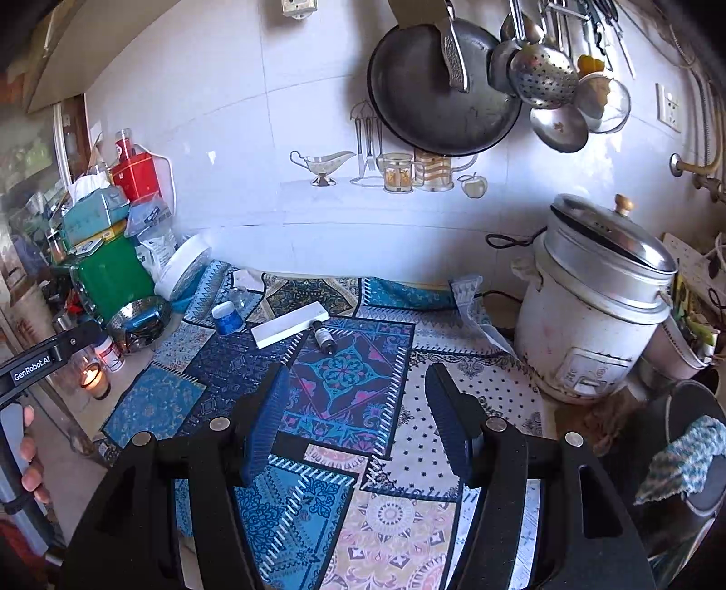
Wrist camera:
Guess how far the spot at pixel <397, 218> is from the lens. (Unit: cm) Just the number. 50.3
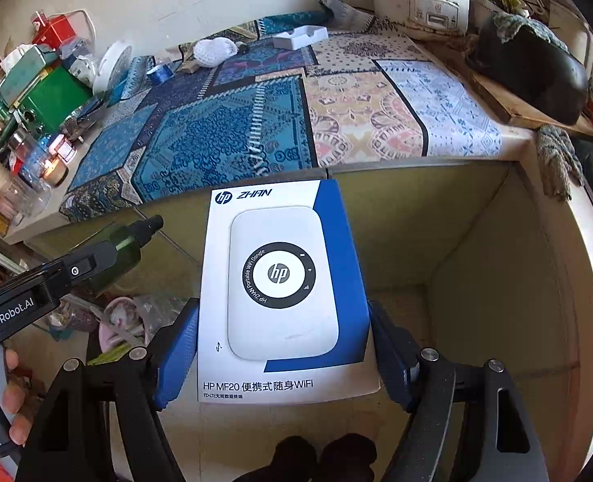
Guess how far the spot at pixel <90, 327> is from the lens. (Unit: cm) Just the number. 96.4
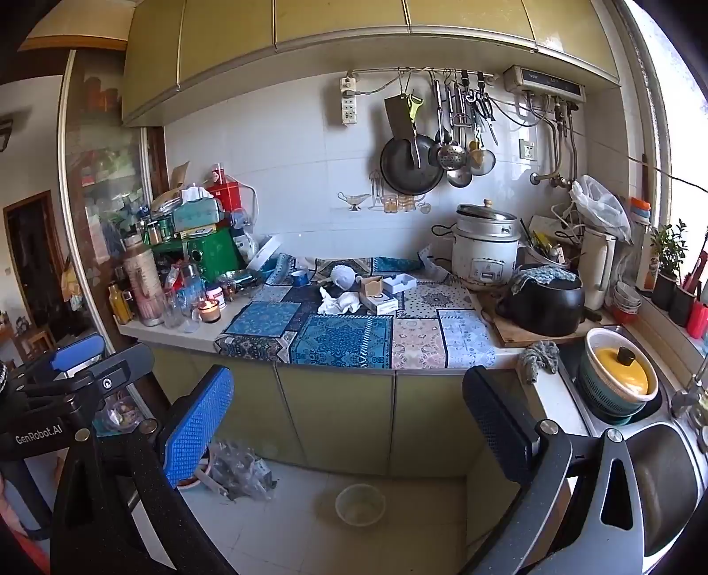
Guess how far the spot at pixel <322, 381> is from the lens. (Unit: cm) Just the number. 72.0
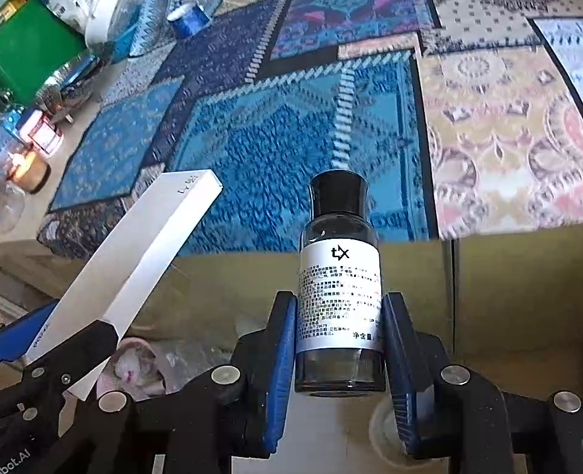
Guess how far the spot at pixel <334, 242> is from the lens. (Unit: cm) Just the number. 11.4
